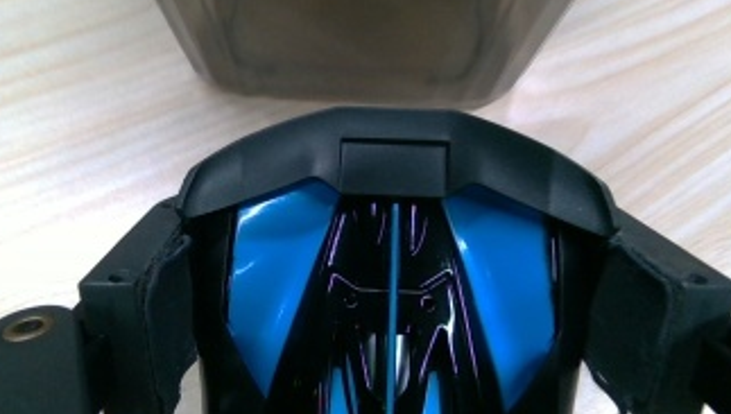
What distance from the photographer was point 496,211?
8.1cm

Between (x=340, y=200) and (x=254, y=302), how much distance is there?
0.87 inches

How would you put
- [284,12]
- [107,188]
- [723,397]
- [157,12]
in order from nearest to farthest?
1. [723,397]
2. [284,12]
3. [107,188]
4. [157,12]

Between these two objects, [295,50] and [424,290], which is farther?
[295,50]

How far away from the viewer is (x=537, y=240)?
8.1cm

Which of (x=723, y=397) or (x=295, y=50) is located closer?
(x=723, y=397)

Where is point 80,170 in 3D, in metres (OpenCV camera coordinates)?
(-0.097, -0.012, 0.161)

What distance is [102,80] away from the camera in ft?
0.577

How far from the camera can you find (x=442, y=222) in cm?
8.0

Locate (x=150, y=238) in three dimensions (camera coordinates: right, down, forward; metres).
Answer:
(-0.035, 0.005, 0.077)

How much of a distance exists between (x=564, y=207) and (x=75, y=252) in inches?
5.59

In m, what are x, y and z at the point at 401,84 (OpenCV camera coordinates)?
(0.012, -0.042, 0.170)

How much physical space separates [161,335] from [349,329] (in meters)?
0.029

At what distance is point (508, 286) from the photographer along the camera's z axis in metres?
0.081

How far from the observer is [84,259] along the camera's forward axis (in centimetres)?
14.9

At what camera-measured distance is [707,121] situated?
0.597 feet

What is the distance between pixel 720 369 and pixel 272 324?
0.064 meters

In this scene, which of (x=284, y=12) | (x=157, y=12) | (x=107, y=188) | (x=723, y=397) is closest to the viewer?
(x=723, y=397)

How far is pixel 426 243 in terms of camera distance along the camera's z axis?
0.264ft

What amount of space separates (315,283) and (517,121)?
0.405 ft

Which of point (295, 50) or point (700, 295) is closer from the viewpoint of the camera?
point (700, 295)

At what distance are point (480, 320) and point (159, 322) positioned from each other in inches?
1.96

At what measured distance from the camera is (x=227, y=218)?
81mm
